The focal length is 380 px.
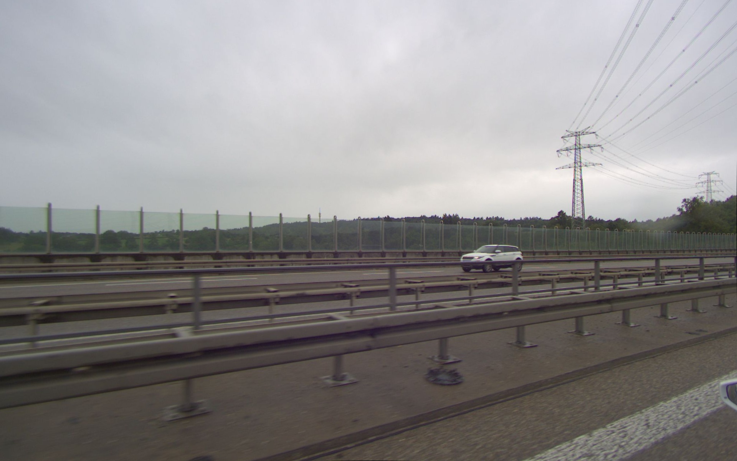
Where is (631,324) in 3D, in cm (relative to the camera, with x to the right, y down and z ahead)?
(435, 146, 633)

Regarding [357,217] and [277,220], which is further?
[357,217]

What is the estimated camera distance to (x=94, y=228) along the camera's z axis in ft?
66.0

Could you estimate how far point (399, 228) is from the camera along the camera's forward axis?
1194 inches

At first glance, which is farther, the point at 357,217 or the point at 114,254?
the point at 357,217

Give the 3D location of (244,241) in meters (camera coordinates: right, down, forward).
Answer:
(-8.05, 0.49, 24.06)

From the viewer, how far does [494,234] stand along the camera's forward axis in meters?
35.5

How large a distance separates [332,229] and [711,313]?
21959mm

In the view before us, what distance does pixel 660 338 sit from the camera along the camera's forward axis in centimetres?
552

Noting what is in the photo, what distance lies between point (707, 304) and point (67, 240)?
84.6 feet

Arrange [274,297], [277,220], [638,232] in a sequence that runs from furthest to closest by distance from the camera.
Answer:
1. [638,232]
2. [277,220]
3. [274,297]

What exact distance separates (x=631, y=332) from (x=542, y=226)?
36464 mm

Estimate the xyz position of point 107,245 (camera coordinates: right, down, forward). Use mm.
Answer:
(-14265, 622, 20446)

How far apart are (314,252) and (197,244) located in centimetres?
746

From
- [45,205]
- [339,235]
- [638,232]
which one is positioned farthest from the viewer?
[638,232]

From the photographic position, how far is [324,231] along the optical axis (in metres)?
26.8

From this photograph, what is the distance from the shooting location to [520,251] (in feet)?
78.0

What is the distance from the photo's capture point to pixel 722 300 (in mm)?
8974

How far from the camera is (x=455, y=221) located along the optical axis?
33.5 meters

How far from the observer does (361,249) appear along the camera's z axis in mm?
28276

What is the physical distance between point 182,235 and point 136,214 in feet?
8.45

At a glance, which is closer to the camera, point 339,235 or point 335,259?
point 335,259

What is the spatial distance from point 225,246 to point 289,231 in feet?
13.8
